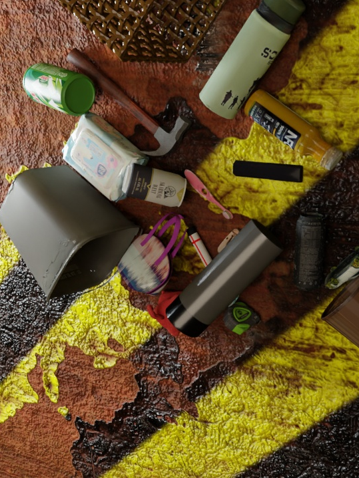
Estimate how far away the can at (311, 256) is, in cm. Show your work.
Edge pixels: (311, 212), (307, 290)
True span across the view ≈ 14.0 cm
Span in the image = √((311 - 307)² + (290 - 212)²) = 78 px
Focal length ≈ 610 px
Distance = focal length · true span / span in the image = 610 · 14.0 / 78 = 109.5 cm
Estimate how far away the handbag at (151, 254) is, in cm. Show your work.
Edge pixels: (170, 214), (138, 292)
True span across the view ≈ 16.9 cm
Span in the image = √((170 - 138)² + (292 - 214)²) = 84 px
Distance = focal length · true span / span in the image = 610 · 16.9 / 84 = 122.7 cm
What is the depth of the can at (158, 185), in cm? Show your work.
Edge pixels: (123, 179), (184, 195)
True span across the view ≈ 12.2 cm
Span in the image = √((184 - 123)² + (195 - 179)²) = 63 px
Distance = focal length · true span / span in the image = 610 · 12.2 / 63 = 118.1 cm
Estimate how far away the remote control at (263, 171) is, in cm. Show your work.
Edge pixels: (232, 167), (302, 174)
True span across the view ≈ 12.9 cm
Span in the image = √((302 - 232)² + (174 - 167)²) = 70 px
Distance = focal length · true span / span in the image = 610 · 12.9 / 70 = 112.4 cm
